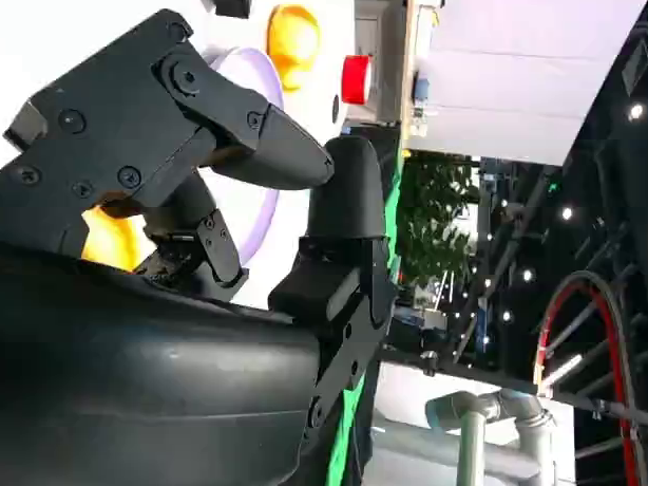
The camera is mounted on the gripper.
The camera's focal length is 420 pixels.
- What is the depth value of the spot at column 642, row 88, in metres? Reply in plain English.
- Measured from the camera, the spot at column 642, row 88 is 3.330m away.
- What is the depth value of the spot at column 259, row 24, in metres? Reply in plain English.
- Measured from the camera, the spot at column 259, row 24 is 0.414m away.
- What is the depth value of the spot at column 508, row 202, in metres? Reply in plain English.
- Measured from the camera, the spot at column 508, row 202 is 4.746m away.
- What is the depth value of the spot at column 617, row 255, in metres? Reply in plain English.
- Measured from the camera, the spot at column 617, row 255 is 3.613m away.
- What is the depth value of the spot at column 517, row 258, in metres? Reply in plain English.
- Measured from the camera, the spot at column 517, row 258 is 4.904m away.
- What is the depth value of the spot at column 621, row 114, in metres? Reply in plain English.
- Measured from the camera, the spot at column 621, row 114 is 3.581m away.
